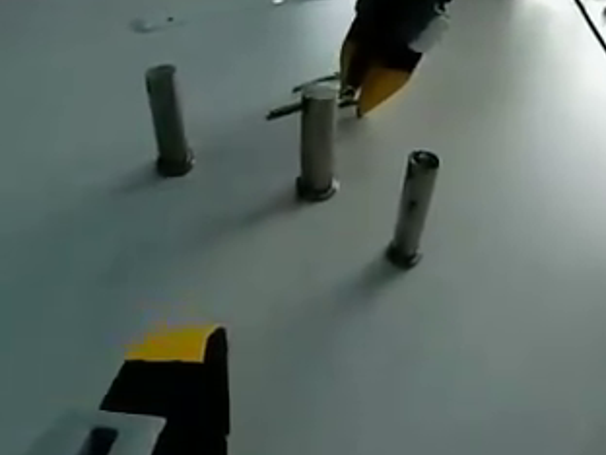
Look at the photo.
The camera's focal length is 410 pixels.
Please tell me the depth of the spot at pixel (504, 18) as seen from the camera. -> 52.3 cm
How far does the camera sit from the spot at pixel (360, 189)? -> 24.7 cm
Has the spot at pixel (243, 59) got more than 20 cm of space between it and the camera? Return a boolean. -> true
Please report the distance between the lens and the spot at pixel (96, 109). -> 30.8 cm
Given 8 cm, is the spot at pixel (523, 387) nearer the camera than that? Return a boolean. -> false
